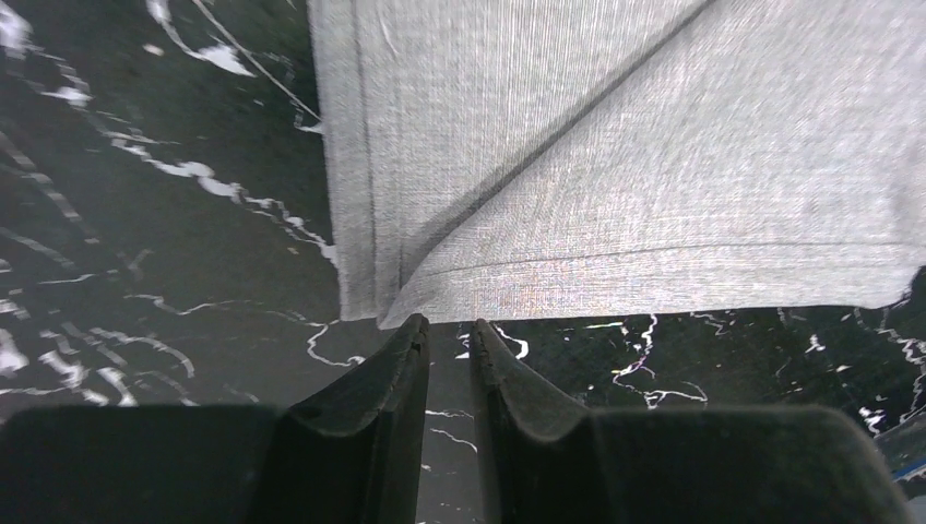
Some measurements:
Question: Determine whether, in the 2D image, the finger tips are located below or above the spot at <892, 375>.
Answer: above

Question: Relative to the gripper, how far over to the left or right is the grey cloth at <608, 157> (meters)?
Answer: 0.056 meters to the right

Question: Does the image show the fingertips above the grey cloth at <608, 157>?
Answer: no

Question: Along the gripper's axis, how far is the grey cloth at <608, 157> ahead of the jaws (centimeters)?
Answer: 5.1 centimeters

